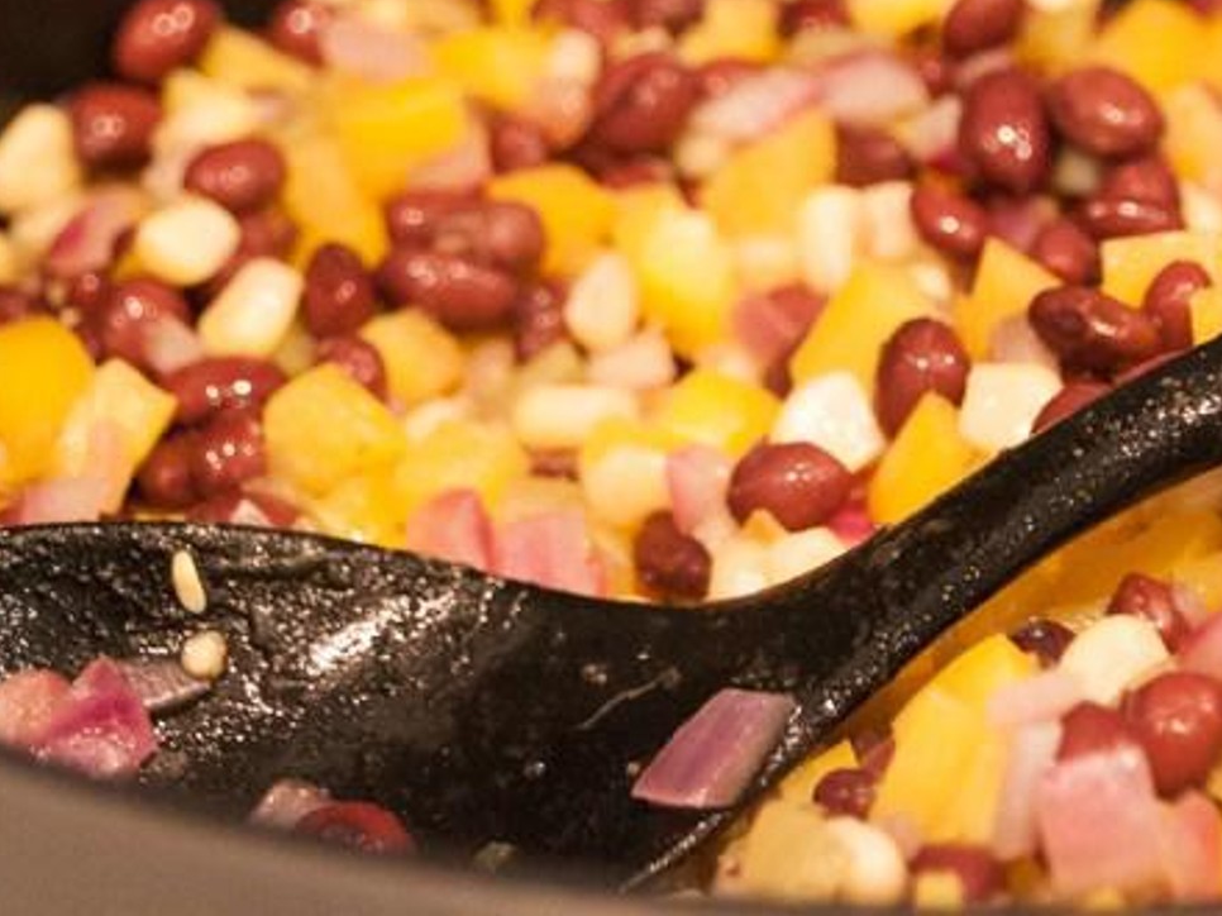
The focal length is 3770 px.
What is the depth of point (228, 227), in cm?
38.7
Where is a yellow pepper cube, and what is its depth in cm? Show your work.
Location: (328, 432)
Endpoints: (266, 430), (406, 439)
Apparent size = sqrt((406 - 266)^2 + (439 - 430)^2) = 140 px
Physical size ≈ 1.4 cm
Distance from the camera = focal length * physical size / apparent size = 3770 * 1.4 / 140 = 37.7 cm
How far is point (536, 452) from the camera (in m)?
0.373
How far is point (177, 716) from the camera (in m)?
0.329
